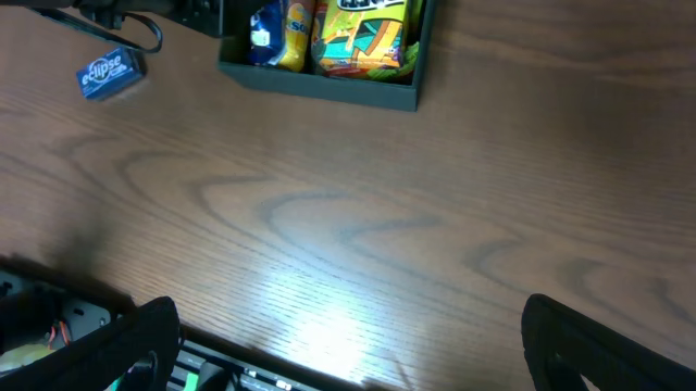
> Is the tool tip left of the box located at (368,92)? (Y/N)
Y
> How far must the jaws travel forward to reach the level of the box located at (368,92)?
around 28.6 cm
> Looking at this wrist-camera photo, should the end effector go up or down to be pointed right at the box located at (368,92)?
up
